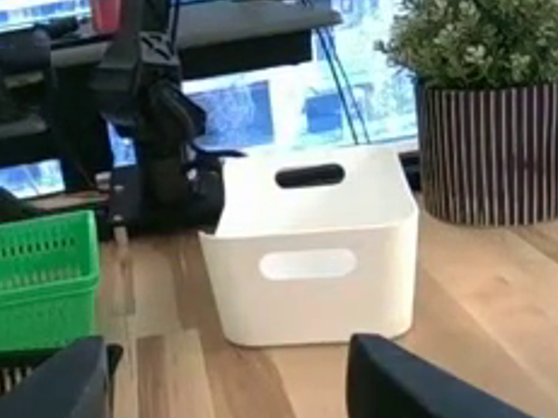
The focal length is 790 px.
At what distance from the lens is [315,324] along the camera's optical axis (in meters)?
0.51

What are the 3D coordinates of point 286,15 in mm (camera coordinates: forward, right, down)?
(1234, 6, -297)

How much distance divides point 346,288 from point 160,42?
0.33 m

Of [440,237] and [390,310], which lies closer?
[390,310]

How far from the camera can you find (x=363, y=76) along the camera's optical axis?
11.139 feet

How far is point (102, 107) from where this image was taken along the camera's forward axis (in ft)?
2.34

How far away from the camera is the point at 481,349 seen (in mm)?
498

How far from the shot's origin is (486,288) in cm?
58.0

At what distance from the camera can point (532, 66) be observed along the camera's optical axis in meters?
0.65

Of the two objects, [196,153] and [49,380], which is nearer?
[49,380]

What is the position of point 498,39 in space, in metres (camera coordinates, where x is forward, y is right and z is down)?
(0.649, 0.168, -0.132)

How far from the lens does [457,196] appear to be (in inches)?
27.57

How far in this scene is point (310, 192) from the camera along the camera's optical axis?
65.1cm

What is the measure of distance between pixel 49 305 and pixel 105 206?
292 millimetres

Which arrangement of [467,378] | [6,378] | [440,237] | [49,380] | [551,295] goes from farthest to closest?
[440,237], [551,295], [467,378], [6,378], [49,380]

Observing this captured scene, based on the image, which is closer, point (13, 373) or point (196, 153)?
point (13, 373)

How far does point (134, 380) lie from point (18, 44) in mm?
251

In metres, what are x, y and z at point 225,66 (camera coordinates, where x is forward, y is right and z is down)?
(1.174, -0.083, -0.211)

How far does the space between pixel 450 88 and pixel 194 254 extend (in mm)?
253

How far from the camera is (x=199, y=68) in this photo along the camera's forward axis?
1.17 metres

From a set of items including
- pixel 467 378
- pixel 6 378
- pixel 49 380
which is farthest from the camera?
pixel 467 378

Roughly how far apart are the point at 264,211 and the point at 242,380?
0.19 metres

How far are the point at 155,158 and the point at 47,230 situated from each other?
0.514 ft
